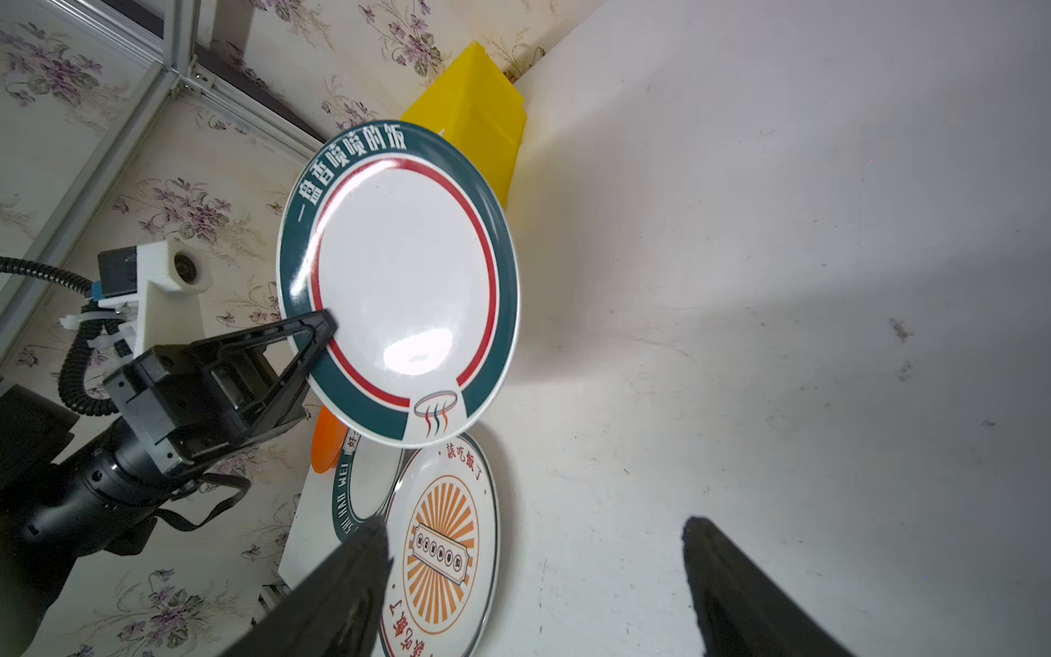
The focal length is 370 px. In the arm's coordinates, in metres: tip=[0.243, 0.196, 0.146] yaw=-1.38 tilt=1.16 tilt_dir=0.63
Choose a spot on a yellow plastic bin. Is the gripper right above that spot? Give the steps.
Yellow plastic bin: at (468, 108)
Where the gripper would land: (727, 538)
Gap right in the image ~ -0.139 m
Gap up in the image ~ 0.385 m
Image right, in the arm's axes = (cos(yaw), sin(yaw)) = (cos(-1.38), sin(-1.38)) = (0.190, -0.982)
Image up, in the arm's axes = (-sin(yaw), cos(yaw)) = (0.982, 0.190)
Move = gap right * image right + gap up * image up = -0.139 * (0.190, -0.982) + 0.385 * (0.982, 0.190) = (0.352, 0.210) m
New position = tip + move = (0.243, 0.196) + (0.352, 0.210) = (0.595, 0.406) m
Length of the move = sqrt(0.352**2 + 0.210**2) = 0.410 m
Lined up (within 0.02 m)? 0.410 >= 0.02, so no
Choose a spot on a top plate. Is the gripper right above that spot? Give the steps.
Top plate: at (396, 252)
Where the gripper would land: (727, 538)
Gap right in the image ~ -0.110 m
Gap up in the image ~ 0.148 m
Image right, in the arm's axes = (cos(yaw), sin(yaw)) = (cos(-1.38), sin(-1.38)) = (0.190, -0.982)
Image up, in the arm's axes = (-sin(yaw), cos(yaw)) = (0.982, 0.190)
Move = gap right * image right + gap up * image up = -0.110 * (0.190, -0.982) + 0.148 * (0.982, 0.190) = (0.124, 0.136) m
New position = tip + move = (0.243, 0.196) + (0.124, 0.136) = (0.367, 0.332) m
Length of the move = sqrt(0.124**2 + 0.136**2) = 0.184 m
Lined up (within 0.02 m)? 0.184 >= 0.02, so no
